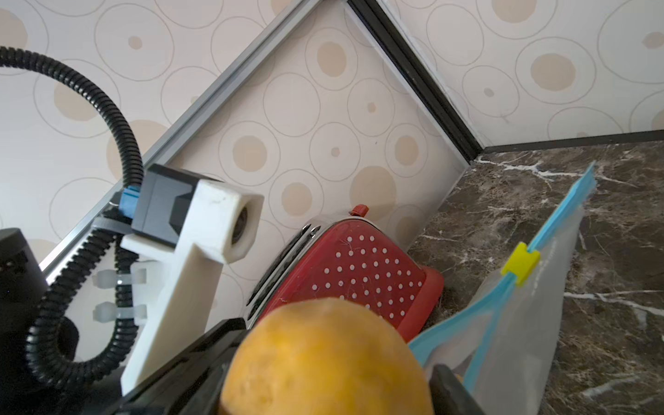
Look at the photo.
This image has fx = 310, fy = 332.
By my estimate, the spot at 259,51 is 50.4 cm from the camera.
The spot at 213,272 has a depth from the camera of 15.8 cm.
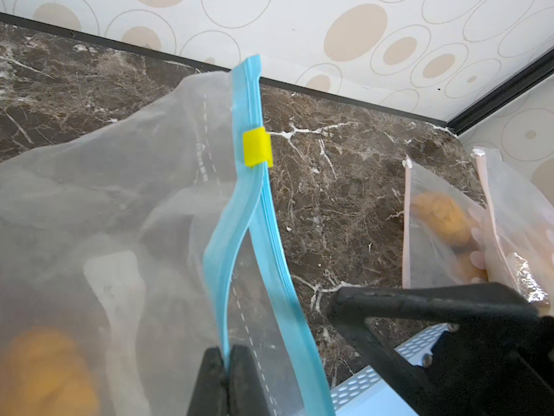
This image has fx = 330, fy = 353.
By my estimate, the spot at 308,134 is 53.7 cm from the camera.
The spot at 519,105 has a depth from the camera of 79.3 cm.
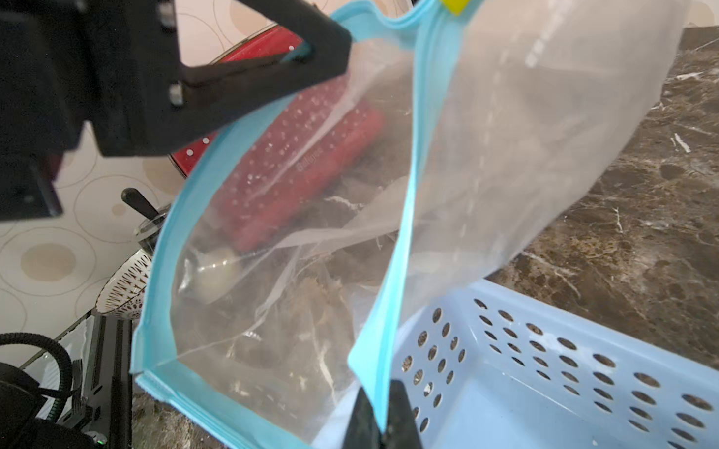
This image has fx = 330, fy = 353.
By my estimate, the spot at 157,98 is 10.0 cm from the camera.
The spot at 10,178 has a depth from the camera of 7.7 cm.
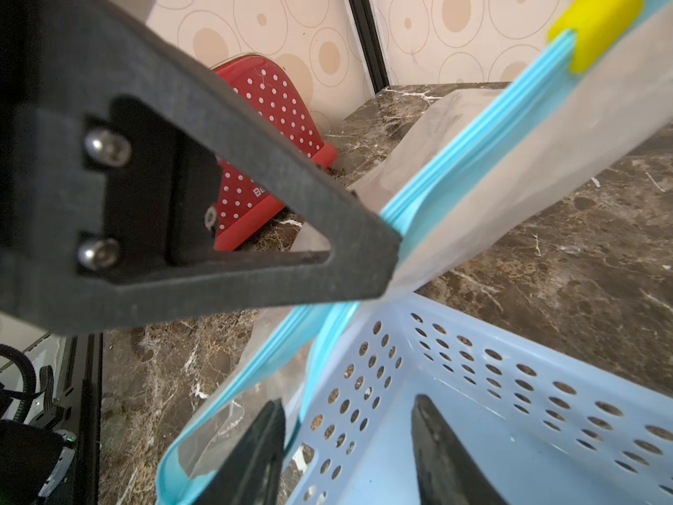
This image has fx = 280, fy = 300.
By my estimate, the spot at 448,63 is 55.2 cm from the camera.
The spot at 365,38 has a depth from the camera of 63.5 cm.
